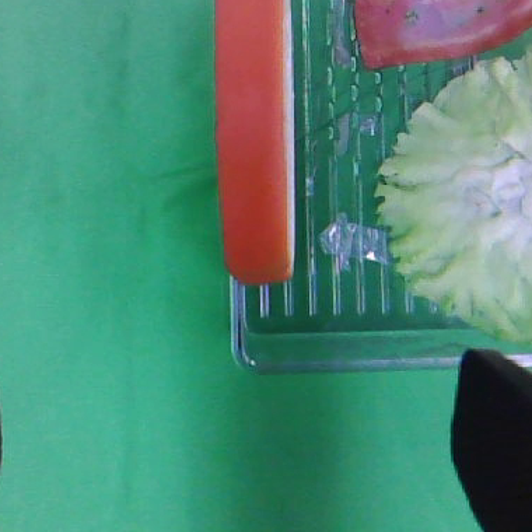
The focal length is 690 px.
### On which side, left or right, of the fingers is the tray at (349,315)? Use a full sentence.
The side of the gripper that the tray at (349,315) is on is the right.

### how far r the fingers from the lettuce
Use a full sentence.
Distance from the claw tips to the lettuce is estimated at 8.0 inches.

### How far does the arm still need to advance before the fingertips are even with the tray at (349,315)? Use a full sentence.
The along-axis distance from the fingertips to the tray at (349,315) works out to 6.8 inches.

